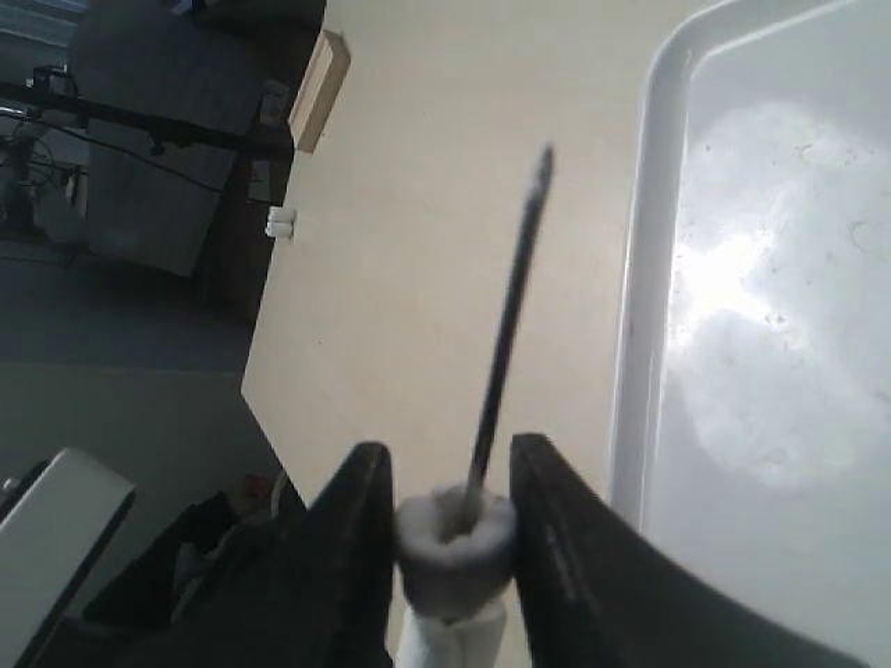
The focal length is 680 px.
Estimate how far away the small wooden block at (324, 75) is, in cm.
66.3
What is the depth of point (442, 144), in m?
0.47
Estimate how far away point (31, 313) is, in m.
1.52
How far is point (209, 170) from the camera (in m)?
1.60
